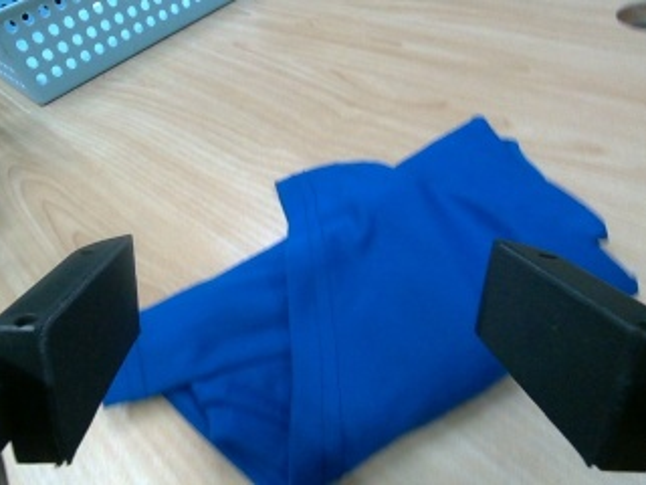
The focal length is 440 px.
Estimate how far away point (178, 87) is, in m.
0.376
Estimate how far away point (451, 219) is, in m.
0.201
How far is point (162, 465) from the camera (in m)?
0.171
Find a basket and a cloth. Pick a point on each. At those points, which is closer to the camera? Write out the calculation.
Basket: at (49, 43), depth ≈ 37.9 cm
Cloth: at (315, 350), depth ≈ 17.9 cm
Comparison: 17.9 < 37.9
Closer: cloth
